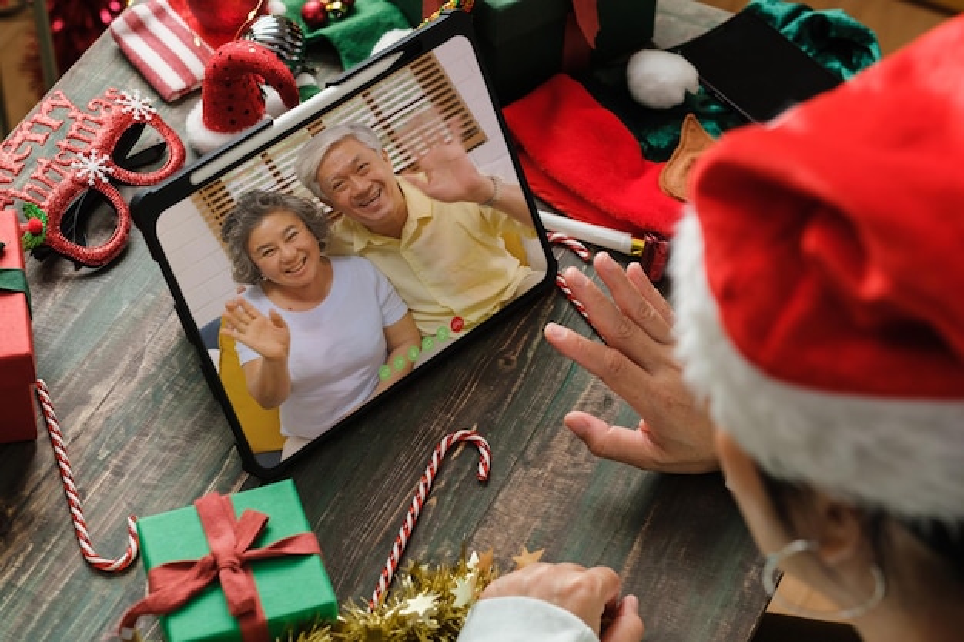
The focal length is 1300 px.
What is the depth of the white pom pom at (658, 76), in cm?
148.7
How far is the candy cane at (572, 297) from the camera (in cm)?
133.4
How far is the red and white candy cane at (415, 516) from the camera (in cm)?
118.0
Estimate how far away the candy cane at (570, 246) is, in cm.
138.0
